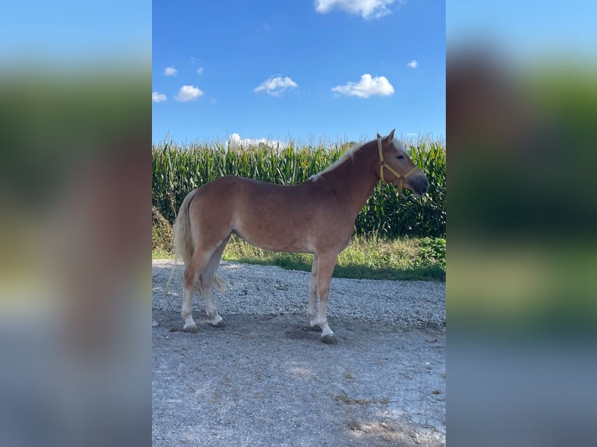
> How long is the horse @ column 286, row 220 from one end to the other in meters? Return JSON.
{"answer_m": 2.18}
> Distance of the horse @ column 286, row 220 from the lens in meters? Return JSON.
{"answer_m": 4.41}
